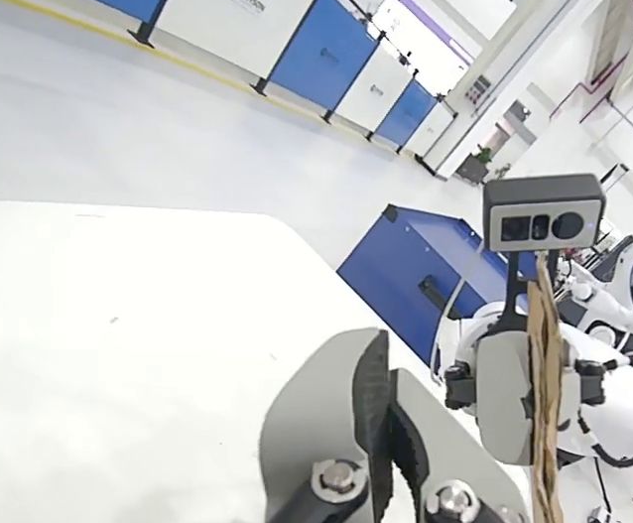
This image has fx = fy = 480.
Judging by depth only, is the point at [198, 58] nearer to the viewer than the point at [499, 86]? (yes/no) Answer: yes
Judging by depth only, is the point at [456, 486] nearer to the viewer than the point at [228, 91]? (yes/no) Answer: yes
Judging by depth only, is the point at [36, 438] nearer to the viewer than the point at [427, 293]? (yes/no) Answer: yes
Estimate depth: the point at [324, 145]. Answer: approximately 4.95 m
